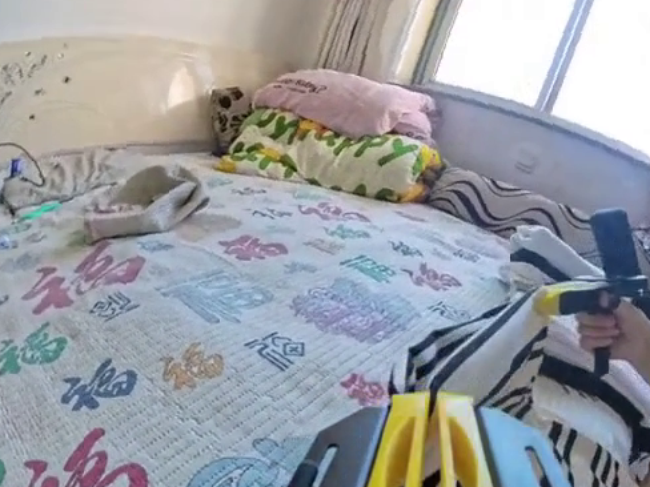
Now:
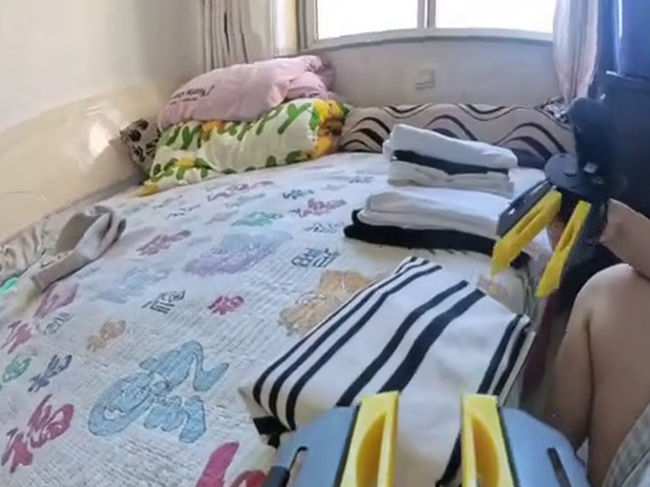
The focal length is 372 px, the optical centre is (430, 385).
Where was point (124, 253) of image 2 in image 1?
[202, 239]
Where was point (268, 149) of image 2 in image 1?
[362, 176]
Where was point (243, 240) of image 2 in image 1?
[361, 293]
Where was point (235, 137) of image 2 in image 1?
[331, 149]
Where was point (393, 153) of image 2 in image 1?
[519, 250]
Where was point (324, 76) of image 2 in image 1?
[432, 121]
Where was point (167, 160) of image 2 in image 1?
[252, 142]
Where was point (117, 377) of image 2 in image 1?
[219, 450]
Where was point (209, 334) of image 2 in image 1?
hidden
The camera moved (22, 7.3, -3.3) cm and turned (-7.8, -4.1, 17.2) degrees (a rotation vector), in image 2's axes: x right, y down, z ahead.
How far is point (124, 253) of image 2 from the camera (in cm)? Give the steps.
In image 1: (202, 239)
Lens distortion: too large to triangulate
Depth by eye ≈ 64.4 cm
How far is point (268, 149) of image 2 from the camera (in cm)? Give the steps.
In image 1: (362, 176)
Lens distortion: too large to triangulate
Depth by eye ≈ 122.1 cm
